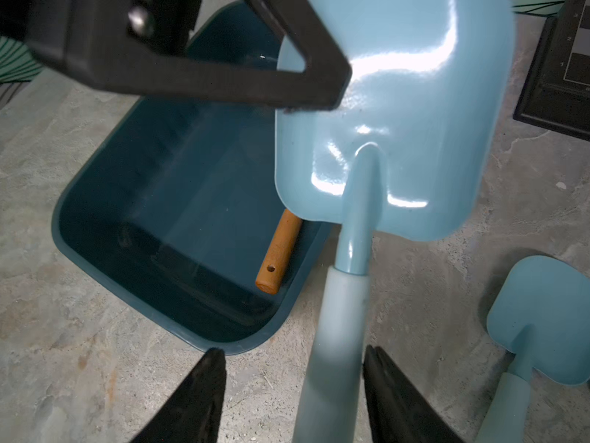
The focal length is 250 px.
Question: Should the TCP slide left or right to align with the light blue shovel at (388, 115)?
Answer: Hmm, right.

Question: the depth at the light blue shovel at (388, 115), in mm?
Answer: That's 93 millimeters.

Question: In the wrist camera, up or down from the end effector centerline, how far is the light blue shovel at (388, 115), in mm?
Answer: Target offset 79 millimeters up.

